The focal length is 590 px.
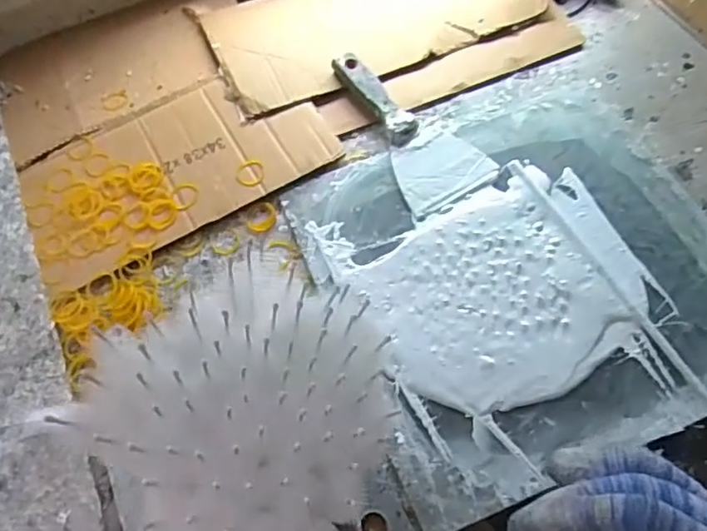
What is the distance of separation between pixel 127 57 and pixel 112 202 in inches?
7.99

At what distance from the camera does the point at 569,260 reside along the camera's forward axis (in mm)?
519

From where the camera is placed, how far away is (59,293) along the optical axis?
0.539 metres

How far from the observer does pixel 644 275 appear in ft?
1.670

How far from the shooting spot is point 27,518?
445mm

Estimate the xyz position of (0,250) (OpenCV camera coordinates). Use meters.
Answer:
(-0.333, -0.015, 0.559)

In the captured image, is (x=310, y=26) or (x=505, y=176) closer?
(x=505, y=176)

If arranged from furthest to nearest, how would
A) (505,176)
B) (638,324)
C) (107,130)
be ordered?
(107,130) > (505,176) > (638,324)

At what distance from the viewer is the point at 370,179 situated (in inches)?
22.79

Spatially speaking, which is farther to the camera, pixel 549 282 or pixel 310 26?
pixel 310 26

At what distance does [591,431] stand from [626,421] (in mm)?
28

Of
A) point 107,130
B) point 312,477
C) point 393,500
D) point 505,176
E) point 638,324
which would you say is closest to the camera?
point 312,477

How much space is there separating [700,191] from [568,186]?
0.399ft

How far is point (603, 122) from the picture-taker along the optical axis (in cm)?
59.1

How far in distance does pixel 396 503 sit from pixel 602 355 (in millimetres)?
203

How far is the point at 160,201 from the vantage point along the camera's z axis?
22.72 inches

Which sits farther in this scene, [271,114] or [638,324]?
[271,114]

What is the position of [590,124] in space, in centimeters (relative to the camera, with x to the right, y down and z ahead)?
(23.6, -14.0, 59.1)

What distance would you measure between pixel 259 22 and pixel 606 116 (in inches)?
15.09

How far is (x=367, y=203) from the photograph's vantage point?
1.859 ft

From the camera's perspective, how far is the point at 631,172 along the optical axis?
1.845 ft

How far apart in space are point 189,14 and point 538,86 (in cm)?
40.8

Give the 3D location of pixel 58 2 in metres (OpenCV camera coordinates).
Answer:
(-0.326, -0.290, 0.656)
